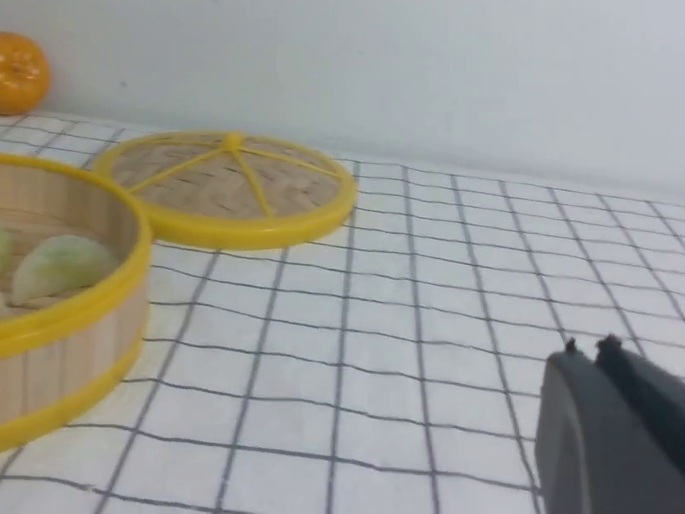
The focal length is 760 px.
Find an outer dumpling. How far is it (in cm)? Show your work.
Pixel: (71, 261)
Opposite edges: (13, 277), (109, 250)
Apparent size = √((109 - 13)² + (277 - 250)²) = 100 px
True size ≈ 5.4 cm
Depth = focal length × true size / apparent size = 760 × 5.4 / 100 = 41.0 cm
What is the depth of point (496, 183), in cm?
72.9
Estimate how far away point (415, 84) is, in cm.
71.2
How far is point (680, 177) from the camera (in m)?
0.725
